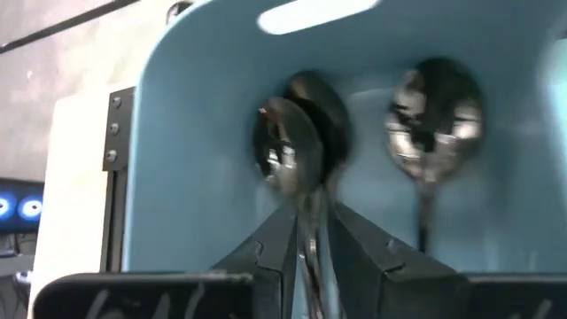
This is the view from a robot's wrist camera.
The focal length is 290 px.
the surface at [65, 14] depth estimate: 1.854m
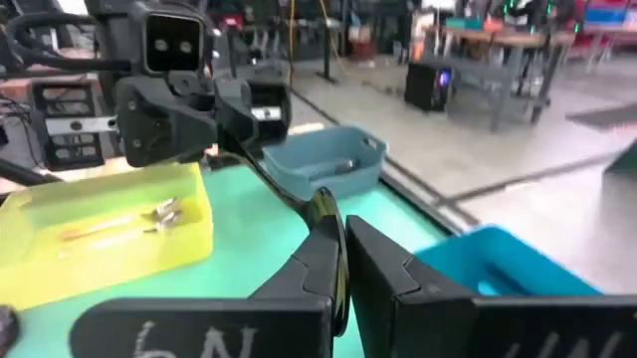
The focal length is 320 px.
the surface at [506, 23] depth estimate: 2.988m
